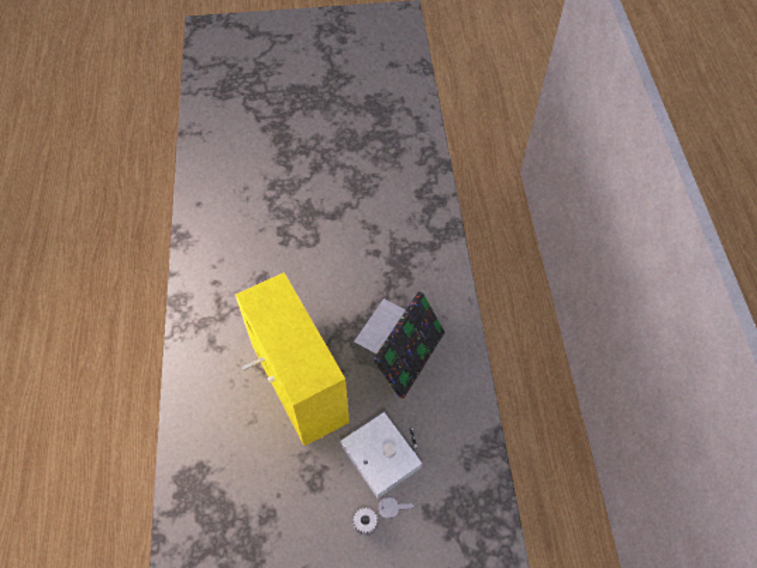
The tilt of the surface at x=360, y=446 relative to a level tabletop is 0°.
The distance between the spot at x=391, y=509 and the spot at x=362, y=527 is 5.1 centimetres.
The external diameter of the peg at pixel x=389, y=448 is 1.8 centimetres.
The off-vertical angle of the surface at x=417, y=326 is 28°.
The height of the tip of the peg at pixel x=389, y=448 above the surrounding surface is 1.6 centimetres.
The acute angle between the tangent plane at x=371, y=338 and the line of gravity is 90°.
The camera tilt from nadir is 31°.
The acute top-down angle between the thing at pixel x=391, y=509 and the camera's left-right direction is 4°.
